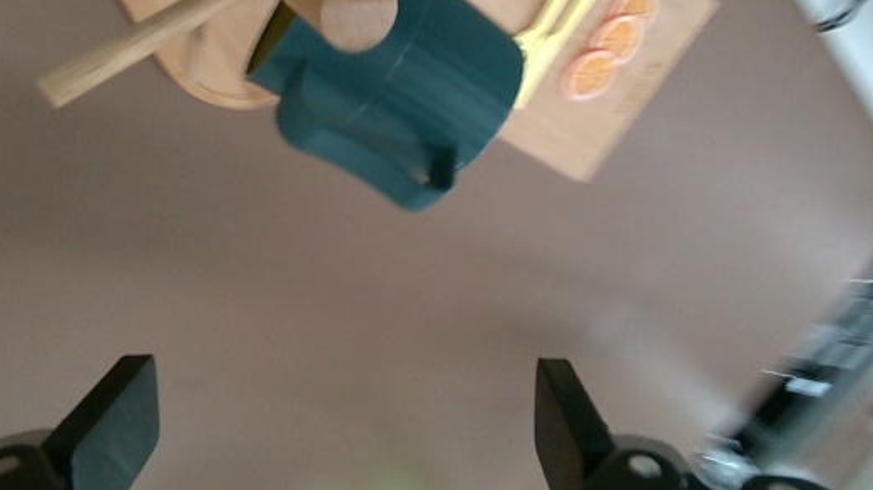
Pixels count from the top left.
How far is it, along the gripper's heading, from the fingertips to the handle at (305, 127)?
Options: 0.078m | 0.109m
0.078m

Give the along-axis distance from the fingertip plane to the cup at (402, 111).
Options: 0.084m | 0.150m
0.084m

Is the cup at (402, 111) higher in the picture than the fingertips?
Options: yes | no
yes

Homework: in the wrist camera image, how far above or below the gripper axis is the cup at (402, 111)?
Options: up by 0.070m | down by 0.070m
up by 0.070m

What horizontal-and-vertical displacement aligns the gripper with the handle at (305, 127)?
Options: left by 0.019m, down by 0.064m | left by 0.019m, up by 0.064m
left by 0.019m, up by 0.064m

